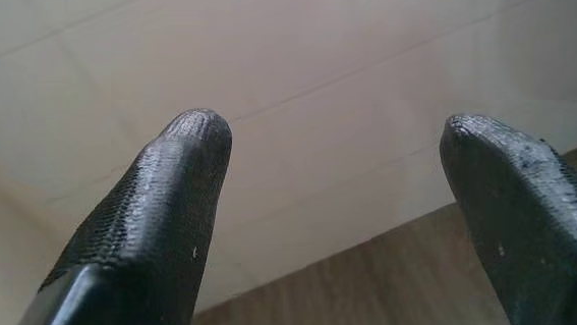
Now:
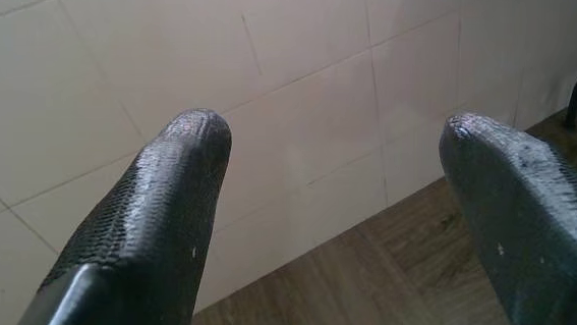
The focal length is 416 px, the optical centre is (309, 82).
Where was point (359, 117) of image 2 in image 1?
[462, 92]
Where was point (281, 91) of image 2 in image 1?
[386, 62]
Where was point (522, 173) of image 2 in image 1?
on the gripper
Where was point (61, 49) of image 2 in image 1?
[200, 19]
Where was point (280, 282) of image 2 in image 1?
[376, 250]
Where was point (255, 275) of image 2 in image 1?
[353, 241]
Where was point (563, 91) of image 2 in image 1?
out of view
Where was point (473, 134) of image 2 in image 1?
on the gripper
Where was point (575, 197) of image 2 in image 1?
on the gripper
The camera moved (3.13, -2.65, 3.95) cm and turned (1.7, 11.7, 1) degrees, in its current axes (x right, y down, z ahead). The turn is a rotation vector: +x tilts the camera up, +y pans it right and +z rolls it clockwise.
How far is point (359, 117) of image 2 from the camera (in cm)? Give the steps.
Match in image 1: (462, 92)
Lens distortion: small
Corrected for the turn = (462, 92) rotated by (-1.7, -11.7, -1) degrees = (371, 102)
Shift in y = 102 - 117 = -15 px
Pixels from centre = 102 - 82 = 20 px
Depth = (focal length * move down - pixels from centre * move ahead) / shift = (416 * (-2.65) - 20 * 3.95) / (-15) = (-1102.4 - 79) / (-15) = -1181.4 / (-15) = 78.8 cm
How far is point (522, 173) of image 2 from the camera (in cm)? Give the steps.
Match in image 1: it moves with the camera, so can't triangulate
Depth by eye: about 6.9 cm
